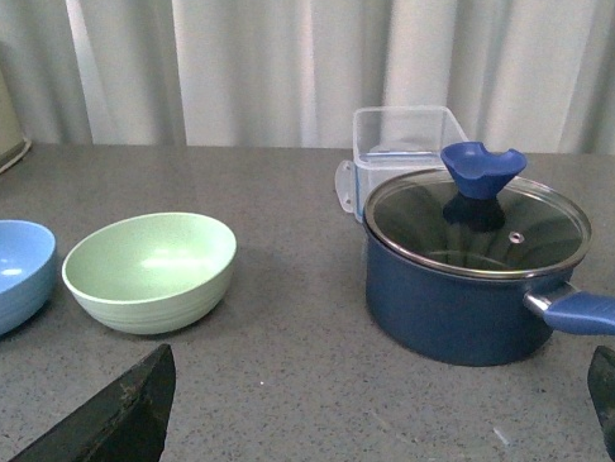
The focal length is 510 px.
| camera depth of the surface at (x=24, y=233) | 46.9 cm. |
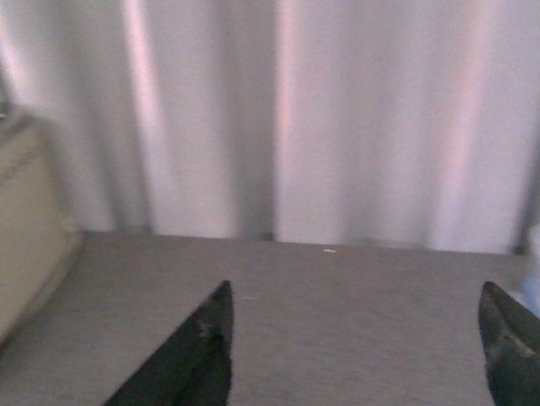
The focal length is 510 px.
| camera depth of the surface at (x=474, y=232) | 52.8 cm. |
